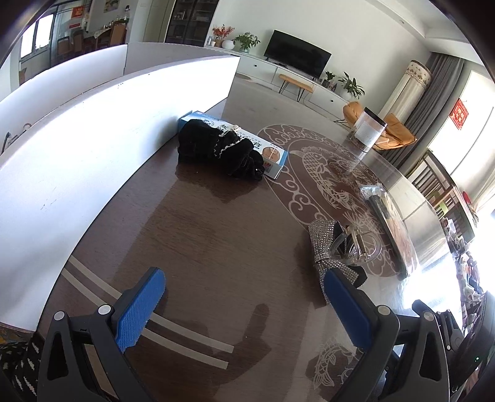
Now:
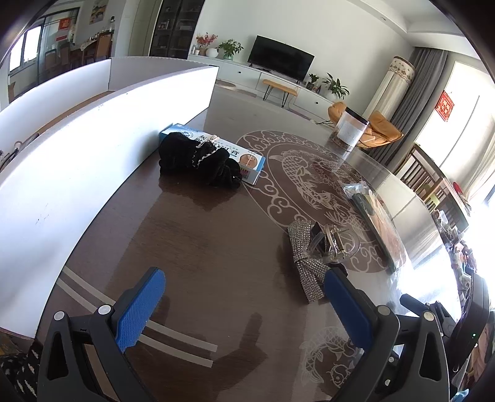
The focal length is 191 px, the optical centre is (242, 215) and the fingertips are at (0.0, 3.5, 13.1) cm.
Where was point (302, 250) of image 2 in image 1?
[324, 250]
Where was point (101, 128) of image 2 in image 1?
[117, 109]
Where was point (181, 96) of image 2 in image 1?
[202, 83]
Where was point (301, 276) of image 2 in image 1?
[321, 277]
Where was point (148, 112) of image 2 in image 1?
[168, 96]
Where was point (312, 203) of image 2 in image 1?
[332, 202]
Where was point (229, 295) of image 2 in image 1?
[246, 293]
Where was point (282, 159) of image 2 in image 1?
[302, 155]
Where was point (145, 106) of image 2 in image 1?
[165, 90]
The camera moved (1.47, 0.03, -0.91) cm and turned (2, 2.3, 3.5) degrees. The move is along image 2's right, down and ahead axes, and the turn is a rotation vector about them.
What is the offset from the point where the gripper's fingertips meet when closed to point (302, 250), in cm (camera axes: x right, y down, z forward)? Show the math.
Match in image 1: (324, 250)
Lens distortion: too large to triangulate
Depth by eye ≈ 18.7 cm
Right of the camera ≈ 6.2 cm
Down from the camera ≈ 3.6 cm
From the fingertips = (right, down, depth) - fingertips = (6.2, 3.6, 18.7) - (0.0, 3.5, 13.1) = (6.2, 0.1, 5.6) cm
Between the fingers? no
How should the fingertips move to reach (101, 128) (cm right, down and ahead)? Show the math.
Match in image 1: (117, 109)
Lens distortion: too large to triangulate
Depth by eye ≈ 11.8 cm
Right of the camera ≈ -12.1 cm
Down from the camera ≈ -7.4 cm
From the fingertips = (right, down, depth) - fingertips = (-12.1, -7.4, 11.8) - (0.0, 3.5, 13.1) = (-12.1, -10.9, -1.3) cm
Between the fingers? no
